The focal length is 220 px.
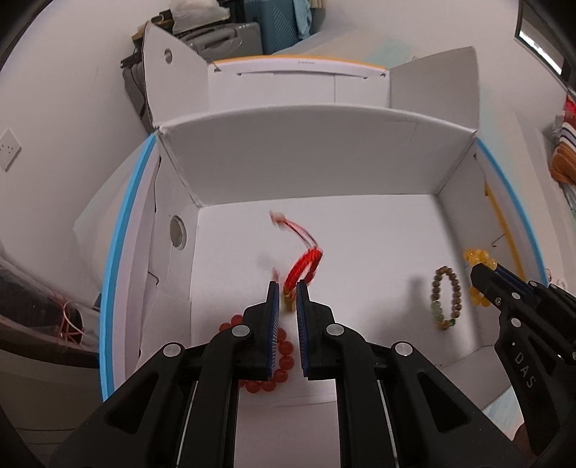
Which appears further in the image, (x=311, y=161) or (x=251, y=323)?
(x=311, y=161)

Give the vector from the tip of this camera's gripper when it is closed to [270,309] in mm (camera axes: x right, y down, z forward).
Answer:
(-7, -3, -37)

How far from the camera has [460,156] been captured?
194 mm

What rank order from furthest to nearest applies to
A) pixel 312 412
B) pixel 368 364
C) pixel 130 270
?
pixel 312 412, pixel 130 270, pixel 368 364

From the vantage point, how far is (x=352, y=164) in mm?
214

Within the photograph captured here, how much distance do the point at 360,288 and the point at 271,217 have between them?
0.122 meters

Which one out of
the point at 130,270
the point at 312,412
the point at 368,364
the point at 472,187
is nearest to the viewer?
the point at 368,364

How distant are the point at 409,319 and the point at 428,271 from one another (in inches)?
2.41

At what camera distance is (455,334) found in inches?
7.00

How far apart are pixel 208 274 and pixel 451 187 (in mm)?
316

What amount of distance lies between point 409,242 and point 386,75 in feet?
1.111

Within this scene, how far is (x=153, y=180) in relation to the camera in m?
0.149

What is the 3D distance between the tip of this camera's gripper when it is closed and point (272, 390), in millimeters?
106

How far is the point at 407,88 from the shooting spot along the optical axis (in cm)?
27.7

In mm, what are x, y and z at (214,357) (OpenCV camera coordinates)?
(-23, 38, 60)

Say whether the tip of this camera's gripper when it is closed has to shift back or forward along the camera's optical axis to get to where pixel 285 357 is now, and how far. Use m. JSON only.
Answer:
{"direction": "forward", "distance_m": 0.045}

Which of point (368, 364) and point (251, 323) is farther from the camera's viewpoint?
point (251, 323)

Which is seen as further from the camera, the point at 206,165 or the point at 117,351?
the point at 206,165

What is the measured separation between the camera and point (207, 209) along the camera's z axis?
0.252 m

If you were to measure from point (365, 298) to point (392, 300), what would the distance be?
3.1 cm

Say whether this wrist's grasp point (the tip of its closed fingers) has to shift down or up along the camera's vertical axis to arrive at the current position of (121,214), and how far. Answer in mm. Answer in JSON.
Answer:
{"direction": "up", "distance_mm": 49}

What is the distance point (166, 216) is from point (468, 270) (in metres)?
0.340

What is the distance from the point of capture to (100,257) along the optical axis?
239 mm

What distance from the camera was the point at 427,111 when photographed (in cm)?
24.3

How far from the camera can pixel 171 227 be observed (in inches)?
7.30

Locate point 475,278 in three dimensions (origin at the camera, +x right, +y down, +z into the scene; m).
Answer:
(0.138, 0.030, 0.116)

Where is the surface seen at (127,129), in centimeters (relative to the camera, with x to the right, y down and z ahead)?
(-56.2, -38.1, 56.2)
